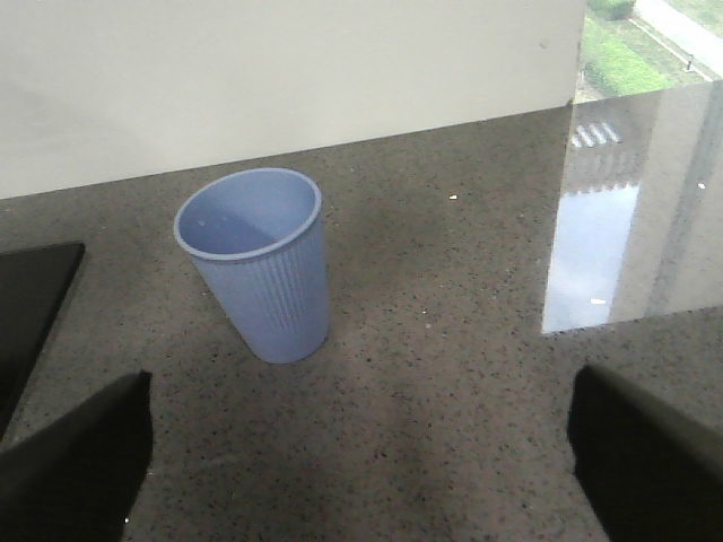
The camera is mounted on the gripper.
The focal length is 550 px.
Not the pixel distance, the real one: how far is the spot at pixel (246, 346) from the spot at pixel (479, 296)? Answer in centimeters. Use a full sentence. The segment joining the spot at pixel (246, 346) and the spot at pixel (479, 296) has a length of 16.3 centimeters.
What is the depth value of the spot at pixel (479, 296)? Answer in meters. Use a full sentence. The spot at pixel (479, 296) is at a depth of 0.382 meters.
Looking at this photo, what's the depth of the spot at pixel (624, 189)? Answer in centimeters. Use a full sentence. The estimated depth of the spot at pixel (624, 189) from the camera is 45.0 centimeters.
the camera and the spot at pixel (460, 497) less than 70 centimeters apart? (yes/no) yes
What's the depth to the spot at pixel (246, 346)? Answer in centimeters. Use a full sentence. From where the picture was taken, the spot at pixel (246, 346) is about 37.3 centimeters away.
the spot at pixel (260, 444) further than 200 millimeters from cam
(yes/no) yes
